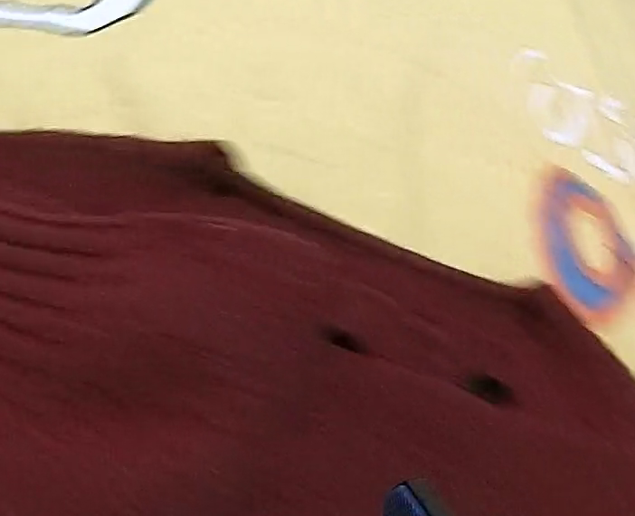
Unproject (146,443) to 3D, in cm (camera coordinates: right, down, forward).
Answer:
(-5.4, 6.0, 16.7)

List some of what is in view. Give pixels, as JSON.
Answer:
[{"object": "sweater", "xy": [211, 409]}]

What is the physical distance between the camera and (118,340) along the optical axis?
0.179 m

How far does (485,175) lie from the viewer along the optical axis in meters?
0.318

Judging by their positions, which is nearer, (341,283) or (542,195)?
(341,283)

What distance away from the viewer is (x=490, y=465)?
0.202 meters

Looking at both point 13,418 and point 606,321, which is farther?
point 606,321

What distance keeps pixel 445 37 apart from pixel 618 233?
7.63 inches

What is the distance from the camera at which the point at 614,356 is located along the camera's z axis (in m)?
0.249

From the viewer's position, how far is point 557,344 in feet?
0.808

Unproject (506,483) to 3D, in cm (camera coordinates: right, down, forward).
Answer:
(7.9, 8.3, 20.0)

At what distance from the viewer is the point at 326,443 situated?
0.194 m

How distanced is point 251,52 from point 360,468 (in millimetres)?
260

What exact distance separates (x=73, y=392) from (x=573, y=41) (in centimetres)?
53.1

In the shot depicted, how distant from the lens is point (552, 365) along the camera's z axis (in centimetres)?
24.2

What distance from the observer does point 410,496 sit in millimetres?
104
